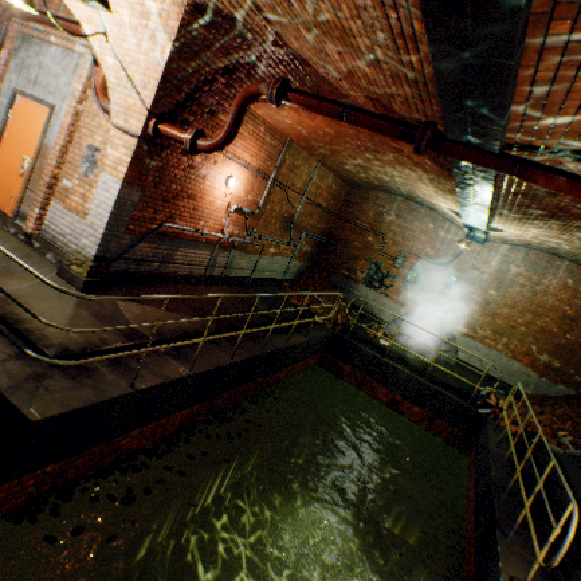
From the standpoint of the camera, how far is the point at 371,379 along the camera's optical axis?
13.0 metres

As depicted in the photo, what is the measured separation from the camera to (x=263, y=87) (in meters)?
5.48

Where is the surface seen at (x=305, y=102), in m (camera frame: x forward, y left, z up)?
(5.29, -0.18, 2.38)

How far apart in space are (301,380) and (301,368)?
510 millimetres

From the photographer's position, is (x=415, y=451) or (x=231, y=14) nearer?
(x=231, y=14)

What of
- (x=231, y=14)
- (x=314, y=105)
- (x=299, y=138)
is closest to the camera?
(x=231, y=14)

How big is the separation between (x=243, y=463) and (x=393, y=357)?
17.8 feet

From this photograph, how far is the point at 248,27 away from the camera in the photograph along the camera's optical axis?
4.93 meters

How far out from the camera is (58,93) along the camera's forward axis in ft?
23.4

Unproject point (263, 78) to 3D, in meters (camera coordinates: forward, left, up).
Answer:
(6.24, 0.41, 3.19)

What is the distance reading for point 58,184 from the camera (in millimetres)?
7247

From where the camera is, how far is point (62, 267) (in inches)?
267

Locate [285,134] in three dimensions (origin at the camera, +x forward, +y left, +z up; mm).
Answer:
(10117, 144, 3773)

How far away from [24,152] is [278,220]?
20.8 feet

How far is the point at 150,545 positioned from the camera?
28.3ft

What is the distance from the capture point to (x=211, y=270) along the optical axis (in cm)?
1016

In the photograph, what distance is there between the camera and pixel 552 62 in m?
2.81

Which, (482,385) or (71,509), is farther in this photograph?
(482,385)

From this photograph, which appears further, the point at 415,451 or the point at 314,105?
the point at 415,451

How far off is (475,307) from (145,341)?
1089cm

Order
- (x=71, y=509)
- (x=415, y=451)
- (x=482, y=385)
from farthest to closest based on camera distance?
1. (x=482, y=385)
2. (x=415, y=451)
3. (x=71, y=509)

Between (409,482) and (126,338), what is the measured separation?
9635mm

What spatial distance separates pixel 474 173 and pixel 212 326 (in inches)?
216
